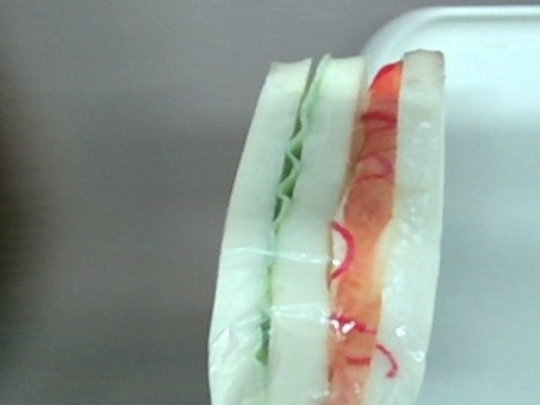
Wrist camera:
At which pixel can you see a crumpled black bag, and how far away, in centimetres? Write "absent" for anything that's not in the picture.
absent

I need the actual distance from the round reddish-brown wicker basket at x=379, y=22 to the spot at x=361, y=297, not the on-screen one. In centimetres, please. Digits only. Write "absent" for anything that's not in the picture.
absent

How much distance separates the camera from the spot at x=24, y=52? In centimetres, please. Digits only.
27.9

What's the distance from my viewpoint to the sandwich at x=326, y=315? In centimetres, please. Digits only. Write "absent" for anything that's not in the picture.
12.3

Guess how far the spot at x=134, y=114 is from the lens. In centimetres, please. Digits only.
28.0

